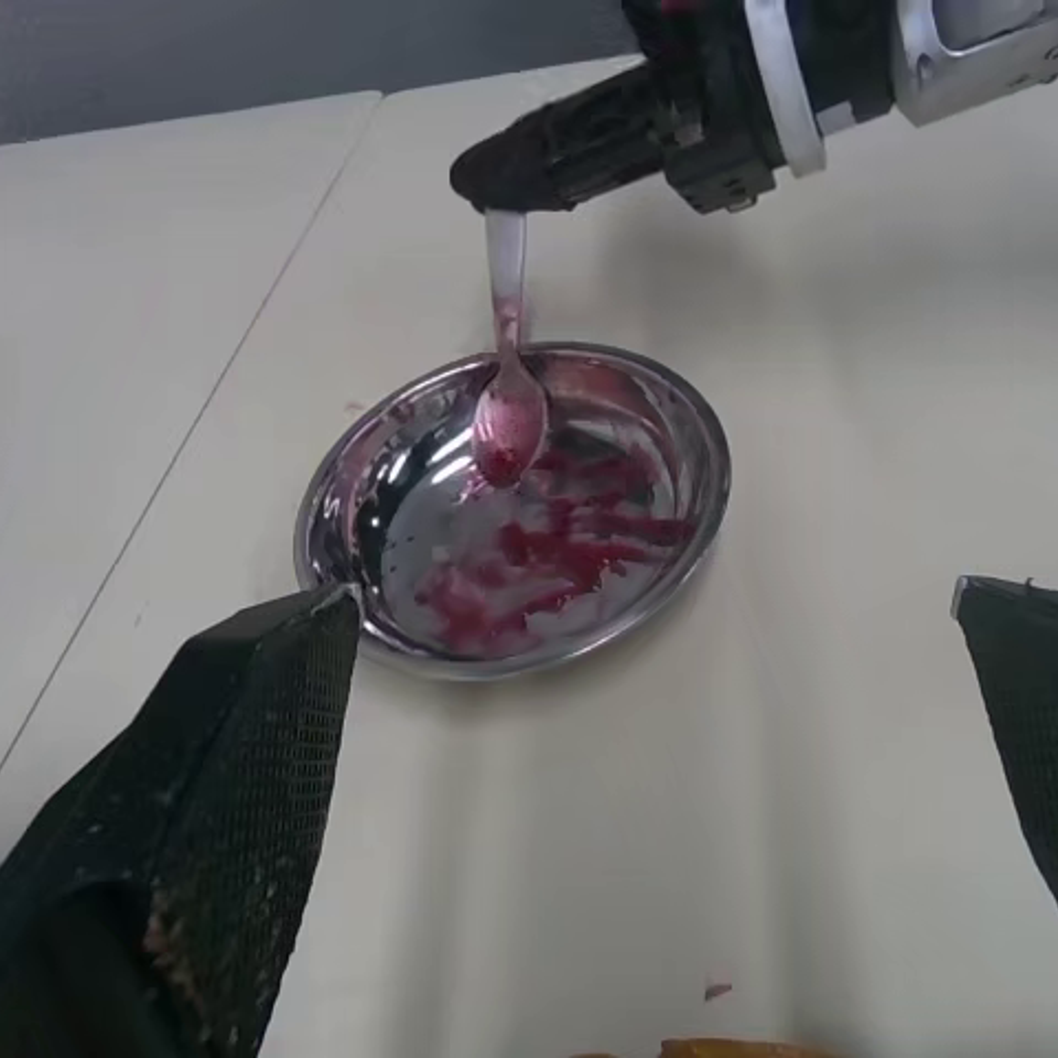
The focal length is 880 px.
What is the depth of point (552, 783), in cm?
23.7
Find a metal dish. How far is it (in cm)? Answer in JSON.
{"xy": [397, 519], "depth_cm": 29.9}
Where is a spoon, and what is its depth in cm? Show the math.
Pixel: (510, 419)
Opposite edges: (506, 488), (523, 215)
Span in the image = √((523 − 506)² + (488 − 215)²) = 274 px
True span ≈ 9.7 cm
Distance from the camera = focal length × true span ÷ span in the image = 880 × 9.7 ÷ 274 = 31.2 cm
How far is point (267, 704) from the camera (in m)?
0.072
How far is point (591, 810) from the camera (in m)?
0.229
